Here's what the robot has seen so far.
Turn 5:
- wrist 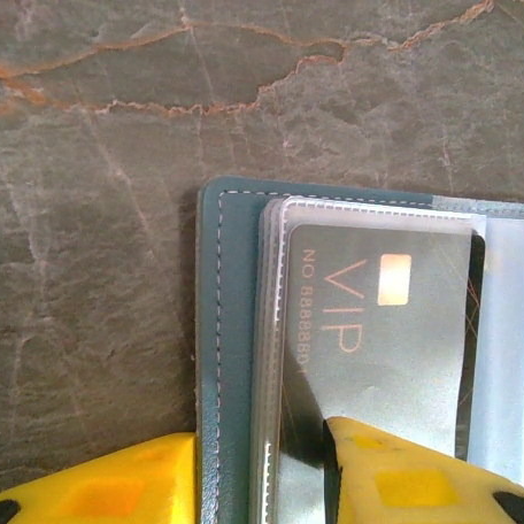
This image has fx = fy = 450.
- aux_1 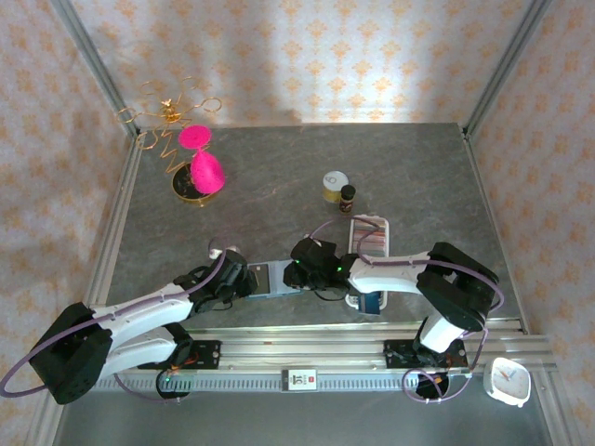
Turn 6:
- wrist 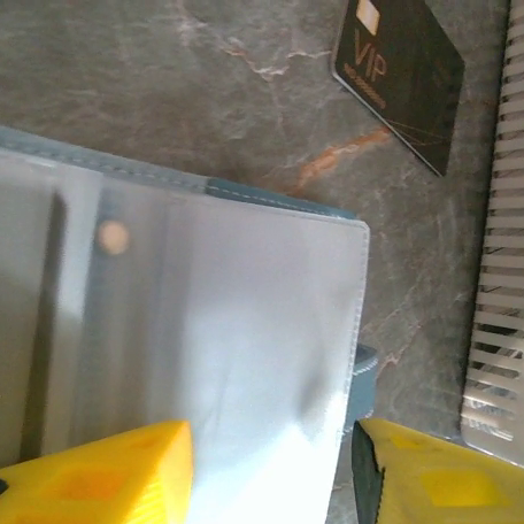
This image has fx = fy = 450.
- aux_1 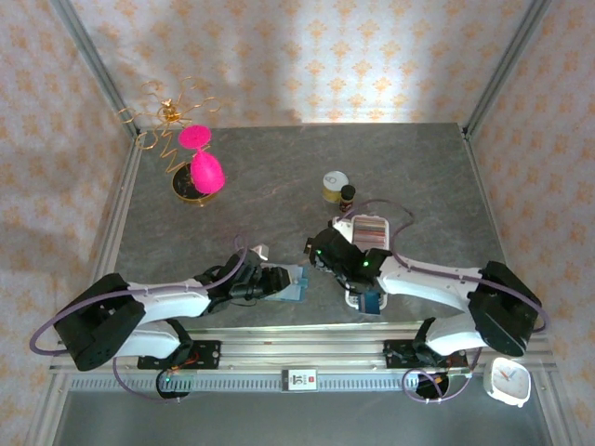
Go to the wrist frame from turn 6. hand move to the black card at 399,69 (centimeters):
right by 5; up by 7; forward by 11
